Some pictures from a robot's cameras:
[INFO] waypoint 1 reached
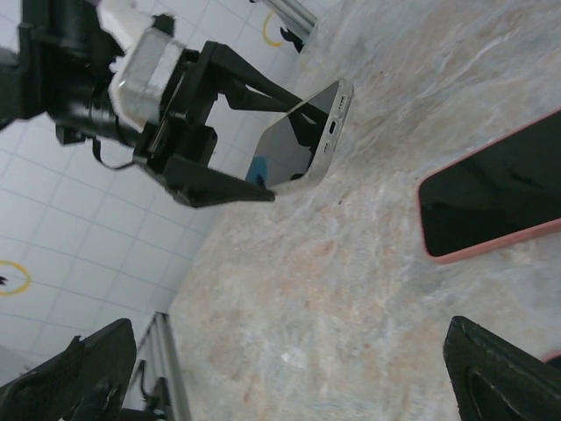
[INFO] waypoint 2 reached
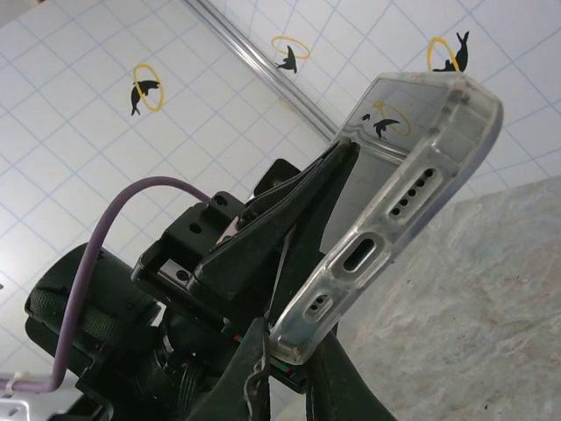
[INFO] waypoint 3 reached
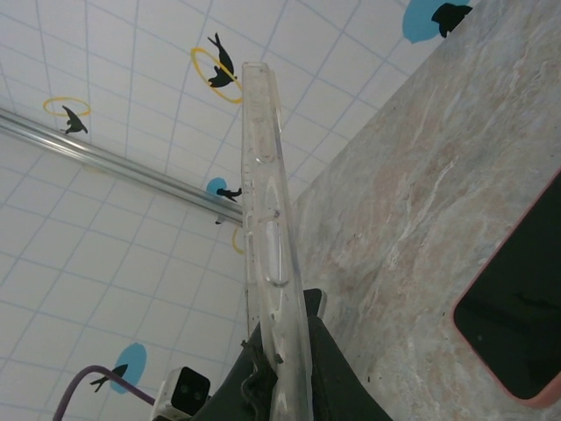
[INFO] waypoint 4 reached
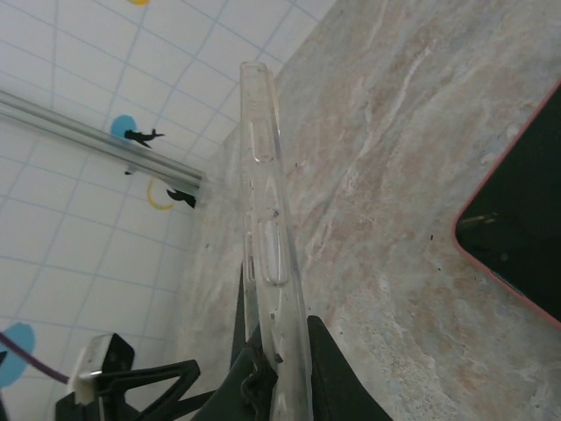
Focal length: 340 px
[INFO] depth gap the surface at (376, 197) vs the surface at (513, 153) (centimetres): 8.3
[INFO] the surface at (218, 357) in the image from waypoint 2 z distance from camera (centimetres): 16.9
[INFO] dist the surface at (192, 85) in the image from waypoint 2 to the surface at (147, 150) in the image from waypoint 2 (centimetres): 18.5
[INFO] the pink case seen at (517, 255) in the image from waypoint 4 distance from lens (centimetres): 13.1
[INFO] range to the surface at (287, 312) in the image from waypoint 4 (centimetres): 7.5
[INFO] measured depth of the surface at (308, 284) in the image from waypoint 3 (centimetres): 50.1
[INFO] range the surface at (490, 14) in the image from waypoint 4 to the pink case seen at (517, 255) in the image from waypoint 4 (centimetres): 15.0
